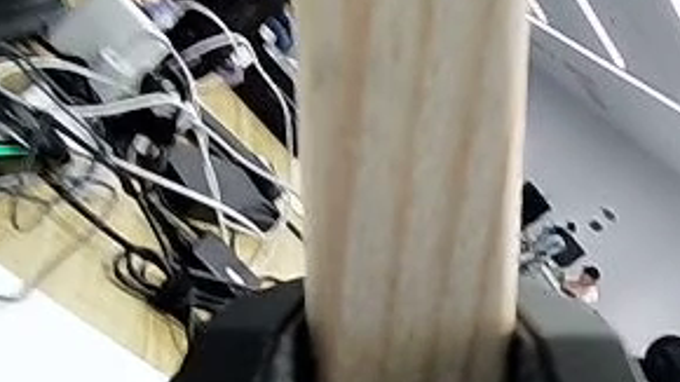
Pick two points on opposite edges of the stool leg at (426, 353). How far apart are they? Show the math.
Actual size ≈ 2.1 cm
Edges: (315, 353), (505, 353)
Size in pixels = 505 − 315 = 190 px
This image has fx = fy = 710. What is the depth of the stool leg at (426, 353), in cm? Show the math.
Distance from the camera = focal length × actual size / size in pixels = 710 × 2.1 / 190 = 7.8 cm
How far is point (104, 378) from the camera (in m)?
0.438
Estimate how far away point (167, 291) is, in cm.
55.3
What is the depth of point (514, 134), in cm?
7.4
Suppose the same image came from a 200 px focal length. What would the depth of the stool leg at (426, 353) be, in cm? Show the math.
Distance from the camera = focal length × actual size / size in pixels = 200 × 2.1 / 190 = 2.2 cm
